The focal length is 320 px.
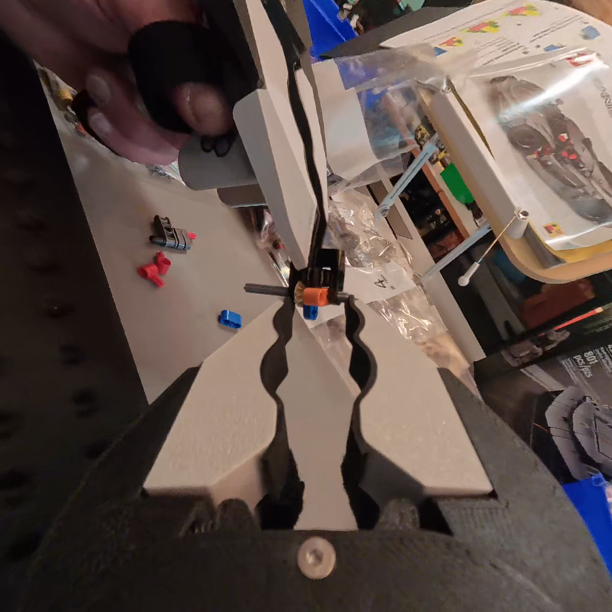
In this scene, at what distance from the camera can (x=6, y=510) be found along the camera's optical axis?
0.332 feet

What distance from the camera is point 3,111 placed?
0.174 m

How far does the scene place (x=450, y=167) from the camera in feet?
6.600

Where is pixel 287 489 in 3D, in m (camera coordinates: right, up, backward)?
(-0.011, -0.114, -0.190)

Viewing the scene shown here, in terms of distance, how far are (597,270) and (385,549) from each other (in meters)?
0.423

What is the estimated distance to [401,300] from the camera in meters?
0.372

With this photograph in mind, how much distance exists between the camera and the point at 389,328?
109 millimetres

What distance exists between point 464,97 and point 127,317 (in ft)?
1.450

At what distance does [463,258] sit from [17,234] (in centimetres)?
148.0

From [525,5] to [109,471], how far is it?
2.629 ft

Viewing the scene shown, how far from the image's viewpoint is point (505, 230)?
0.338 m

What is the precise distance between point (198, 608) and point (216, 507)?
0.067 ft

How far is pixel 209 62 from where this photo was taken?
130 millimetres

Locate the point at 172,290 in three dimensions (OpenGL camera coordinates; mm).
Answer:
(-84, 8, -213)

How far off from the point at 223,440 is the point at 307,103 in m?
0.162

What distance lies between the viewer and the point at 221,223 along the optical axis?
0.281 m

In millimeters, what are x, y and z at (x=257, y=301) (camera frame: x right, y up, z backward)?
(-38, 1, -262)

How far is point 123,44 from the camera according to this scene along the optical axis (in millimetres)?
151
